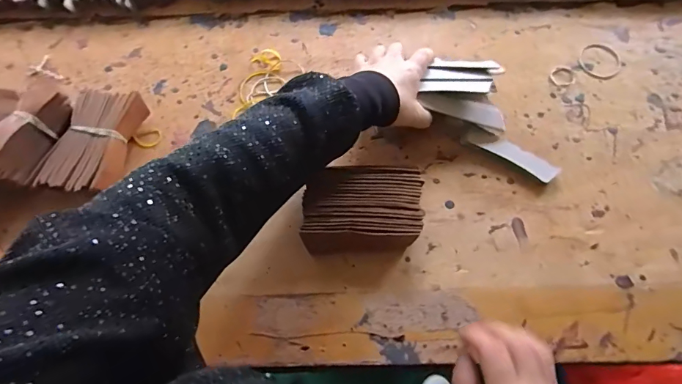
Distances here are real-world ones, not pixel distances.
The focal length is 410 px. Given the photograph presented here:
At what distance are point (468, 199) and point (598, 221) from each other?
141 millimetres

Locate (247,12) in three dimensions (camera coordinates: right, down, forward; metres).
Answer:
(-0.132, -0.253, 0.581)

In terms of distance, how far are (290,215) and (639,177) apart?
40.2 cm

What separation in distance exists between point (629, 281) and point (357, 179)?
30.1 cm

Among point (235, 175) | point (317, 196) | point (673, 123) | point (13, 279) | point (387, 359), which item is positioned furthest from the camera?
point (673, 123)

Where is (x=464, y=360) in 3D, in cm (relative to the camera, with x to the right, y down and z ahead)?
(10.5, 14.4, 35.0)

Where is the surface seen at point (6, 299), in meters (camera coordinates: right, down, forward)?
(-0.170, 0.055, 0.209)

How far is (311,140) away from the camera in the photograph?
353mm

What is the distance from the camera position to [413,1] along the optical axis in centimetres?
57.4

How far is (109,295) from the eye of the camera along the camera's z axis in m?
0.231

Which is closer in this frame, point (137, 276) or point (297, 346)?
point (137, 276)

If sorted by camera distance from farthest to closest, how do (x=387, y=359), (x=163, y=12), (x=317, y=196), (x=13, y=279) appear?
(x=163, y=12) → (x=317, y=196) → (x=387, y=359) → (x=13, y=279)

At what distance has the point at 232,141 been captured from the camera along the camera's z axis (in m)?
0.317

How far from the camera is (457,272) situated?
433mm

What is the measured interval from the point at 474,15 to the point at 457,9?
0.024 metres

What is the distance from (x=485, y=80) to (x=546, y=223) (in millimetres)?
173

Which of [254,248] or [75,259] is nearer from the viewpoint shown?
[75,259]

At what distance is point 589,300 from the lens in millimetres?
417

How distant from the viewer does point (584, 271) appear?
42.9 cm

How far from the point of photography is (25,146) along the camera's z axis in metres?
0.452

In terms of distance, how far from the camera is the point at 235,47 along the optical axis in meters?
0.558

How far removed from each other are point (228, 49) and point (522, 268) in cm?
45.7

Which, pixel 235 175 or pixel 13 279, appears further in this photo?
pixel 235 175
